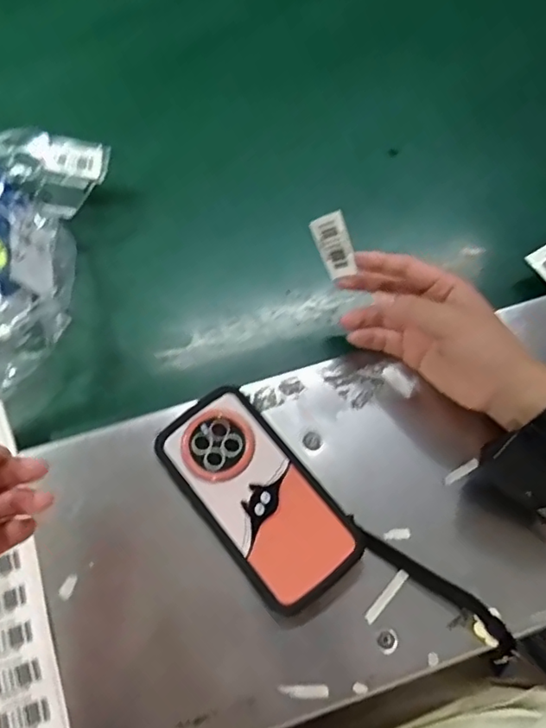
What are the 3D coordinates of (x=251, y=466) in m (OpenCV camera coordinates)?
(-0.016, 0.077, 0.409)

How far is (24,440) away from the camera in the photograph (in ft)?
1.472

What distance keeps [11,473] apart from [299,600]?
208 mm

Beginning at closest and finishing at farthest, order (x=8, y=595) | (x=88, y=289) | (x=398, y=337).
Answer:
(x=8, y=595) → (x=398, y=337) → (x=88, y=289)

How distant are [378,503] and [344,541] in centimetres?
5.0

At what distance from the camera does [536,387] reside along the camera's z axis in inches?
15.54

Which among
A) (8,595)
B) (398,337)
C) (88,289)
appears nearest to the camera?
(8,595)

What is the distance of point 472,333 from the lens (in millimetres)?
402

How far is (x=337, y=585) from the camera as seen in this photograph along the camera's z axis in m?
0.379

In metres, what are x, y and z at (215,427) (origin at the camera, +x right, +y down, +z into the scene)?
(-0.044, 0.049, 0.421)

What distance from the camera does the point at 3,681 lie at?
1.159 ft

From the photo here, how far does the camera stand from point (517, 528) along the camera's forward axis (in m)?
0.428

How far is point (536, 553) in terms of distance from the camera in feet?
1.365

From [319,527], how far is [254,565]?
0.174 ft

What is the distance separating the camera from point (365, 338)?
459 millimetres

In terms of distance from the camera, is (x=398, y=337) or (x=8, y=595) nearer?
(x=8, y=595)

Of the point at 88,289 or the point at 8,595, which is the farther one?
the point at 88,289

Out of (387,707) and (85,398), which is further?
(85,398)

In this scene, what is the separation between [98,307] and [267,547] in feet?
0.878

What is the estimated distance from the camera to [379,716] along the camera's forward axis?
1.313 ft

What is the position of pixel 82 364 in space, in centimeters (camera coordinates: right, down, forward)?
(-16.7, 0.1, 48.5)

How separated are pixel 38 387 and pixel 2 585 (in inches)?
6.42

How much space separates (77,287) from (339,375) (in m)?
0.248
